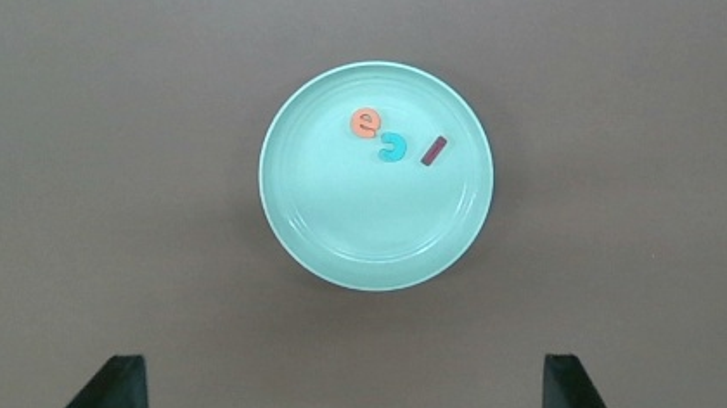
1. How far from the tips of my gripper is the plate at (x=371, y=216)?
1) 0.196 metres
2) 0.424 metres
2)
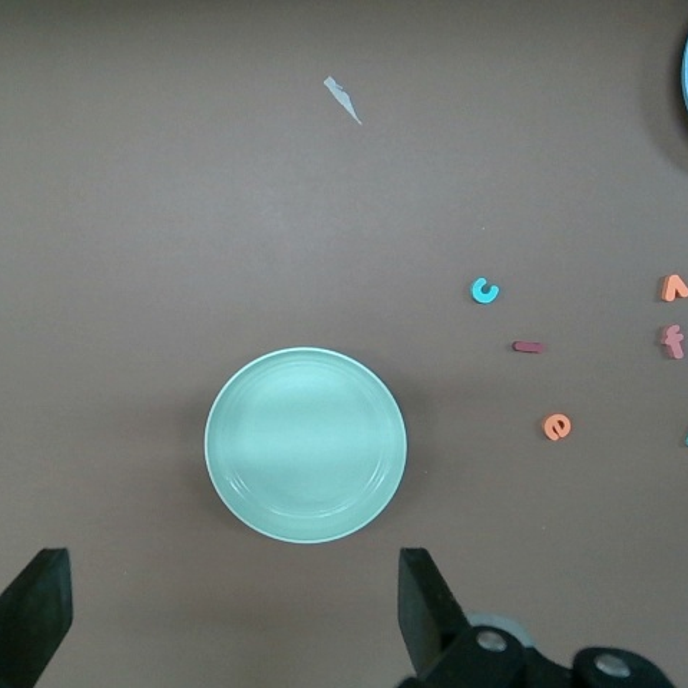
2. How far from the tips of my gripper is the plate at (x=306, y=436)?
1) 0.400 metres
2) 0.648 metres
1)
